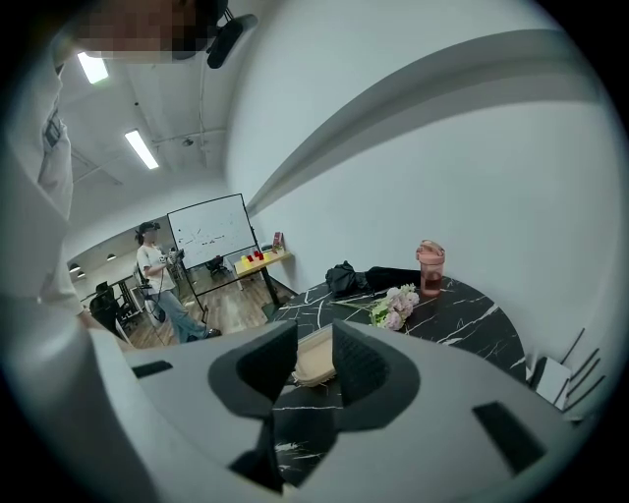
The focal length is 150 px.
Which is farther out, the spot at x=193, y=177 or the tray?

The spot at x=193, y=177

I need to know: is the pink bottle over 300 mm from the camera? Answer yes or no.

Yes

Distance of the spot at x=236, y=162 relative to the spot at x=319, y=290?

2238 mm

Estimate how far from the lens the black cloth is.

600 mm

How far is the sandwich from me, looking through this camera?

I can't spot any sandwich.

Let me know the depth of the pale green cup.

I can't tell, because I don't see any pale green cup.

